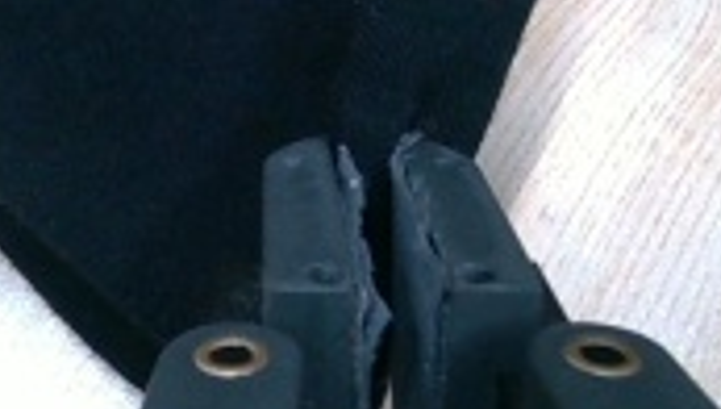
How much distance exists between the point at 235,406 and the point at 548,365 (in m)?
0.025

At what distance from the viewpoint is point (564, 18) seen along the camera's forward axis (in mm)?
161

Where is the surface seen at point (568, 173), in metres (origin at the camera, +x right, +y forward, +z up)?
(0.033, 0.150, 0.005)

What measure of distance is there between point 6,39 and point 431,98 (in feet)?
0.206

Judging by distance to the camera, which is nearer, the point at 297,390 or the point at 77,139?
the point at 297,390

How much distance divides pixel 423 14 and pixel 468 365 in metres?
0.055

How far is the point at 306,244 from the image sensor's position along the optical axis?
0.281 feet

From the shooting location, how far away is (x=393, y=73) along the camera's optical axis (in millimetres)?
115

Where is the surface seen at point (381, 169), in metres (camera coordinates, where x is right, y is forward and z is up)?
(0.002, 0.109, 0.004)

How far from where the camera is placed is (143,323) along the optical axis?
111 millimetres

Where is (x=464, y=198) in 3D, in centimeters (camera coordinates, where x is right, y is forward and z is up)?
(1.0, 9.3, 0.1)

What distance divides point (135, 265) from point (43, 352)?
0.023m

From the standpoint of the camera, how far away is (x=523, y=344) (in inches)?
3.14

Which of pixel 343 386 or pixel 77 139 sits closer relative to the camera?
pixel 343 386

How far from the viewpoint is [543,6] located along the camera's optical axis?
0.161 meters

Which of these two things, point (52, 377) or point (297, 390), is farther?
point (52, 377)

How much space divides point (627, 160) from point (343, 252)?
0.081m

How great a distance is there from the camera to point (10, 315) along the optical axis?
127 millimetres

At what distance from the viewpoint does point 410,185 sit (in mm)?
97

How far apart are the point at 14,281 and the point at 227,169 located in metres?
0.036

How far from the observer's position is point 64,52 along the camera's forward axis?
5.04 inches
